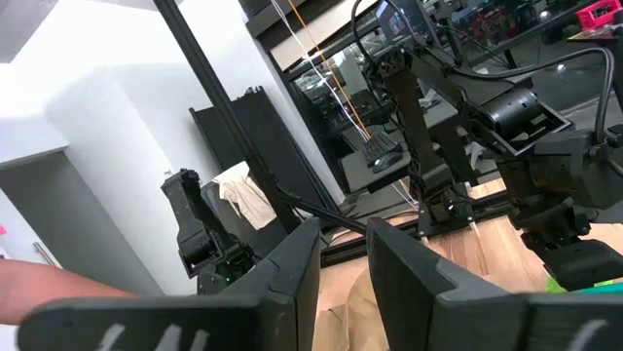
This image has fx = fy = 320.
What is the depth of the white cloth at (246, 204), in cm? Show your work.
True span ≈ 43.7 cm
Edges: (227, 169), (260, 228)
Span in pixels = √((260 − 227)² + (228 − 169)²) = 68 px
Depth = focal length × true span ÷ span in pixels = 320 × 43.7 ÷ 68 = 205.6 cm
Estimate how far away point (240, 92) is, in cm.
362.9
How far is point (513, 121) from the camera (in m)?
0.373
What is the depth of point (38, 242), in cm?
299.5
